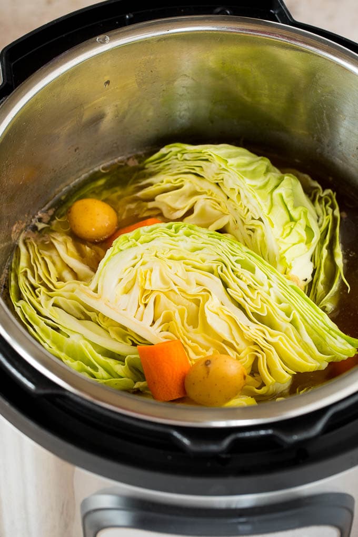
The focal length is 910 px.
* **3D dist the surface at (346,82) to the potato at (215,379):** 9.2 inches
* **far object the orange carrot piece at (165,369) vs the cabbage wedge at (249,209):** the cabbage wedge
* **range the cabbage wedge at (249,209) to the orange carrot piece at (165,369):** 5.8 inches
